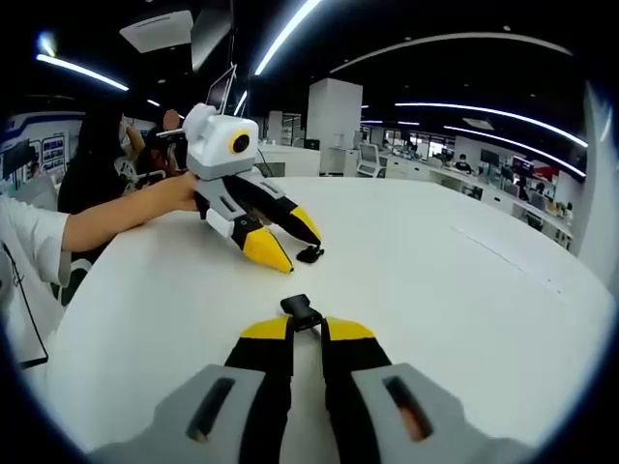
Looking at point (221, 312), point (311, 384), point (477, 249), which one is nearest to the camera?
point (311, 384)

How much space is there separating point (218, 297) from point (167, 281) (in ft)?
0.191

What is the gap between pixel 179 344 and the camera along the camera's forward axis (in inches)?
3.94

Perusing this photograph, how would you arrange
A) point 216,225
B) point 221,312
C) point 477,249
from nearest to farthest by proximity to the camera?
point 221,312 < point 216,225 < point 477,249

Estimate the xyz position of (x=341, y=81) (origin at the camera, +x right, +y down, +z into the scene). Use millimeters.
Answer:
(789, -3594, 3904)

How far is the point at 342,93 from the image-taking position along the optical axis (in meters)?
4.036

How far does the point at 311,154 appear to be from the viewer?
6.991 feet

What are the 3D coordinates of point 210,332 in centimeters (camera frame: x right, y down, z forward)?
(-6.9, 7.1, 11.7)

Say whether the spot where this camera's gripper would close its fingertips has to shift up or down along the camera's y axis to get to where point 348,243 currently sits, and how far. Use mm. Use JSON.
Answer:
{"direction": "up", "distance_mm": 39}

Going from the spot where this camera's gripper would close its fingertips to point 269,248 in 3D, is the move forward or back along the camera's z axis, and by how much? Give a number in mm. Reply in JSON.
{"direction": "forward", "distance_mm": 56}

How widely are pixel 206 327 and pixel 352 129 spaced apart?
5148mm

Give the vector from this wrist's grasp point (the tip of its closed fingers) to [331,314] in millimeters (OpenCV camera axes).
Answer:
(6, 10, 20)

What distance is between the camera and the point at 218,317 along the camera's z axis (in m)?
0.131

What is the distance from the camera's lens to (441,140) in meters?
4.558

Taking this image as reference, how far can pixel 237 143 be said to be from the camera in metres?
0.188

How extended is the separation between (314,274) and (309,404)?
0.127 meters

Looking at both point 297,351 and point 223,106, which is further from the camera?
point 223,106

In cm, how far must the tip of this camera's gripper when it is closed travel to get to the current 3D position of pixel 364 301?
5.1

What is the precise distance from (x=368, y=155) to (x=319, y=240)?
3.326 m

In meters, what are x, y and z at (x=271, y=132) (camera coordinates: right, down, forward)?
(-1.066, -2.754, 5.206)

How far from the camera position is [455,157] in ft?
14.428

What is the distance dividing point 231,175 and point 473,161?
609.2 centimetres

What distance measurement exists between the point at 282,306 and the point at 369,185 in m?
0.582

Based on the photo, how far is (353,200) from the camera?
0.450 m

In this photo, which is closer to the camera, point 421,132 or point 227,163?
point 227,163

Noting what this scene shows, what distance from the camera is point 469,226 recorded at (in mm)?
381

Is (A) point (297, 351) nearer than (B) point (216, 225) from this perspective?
Yes
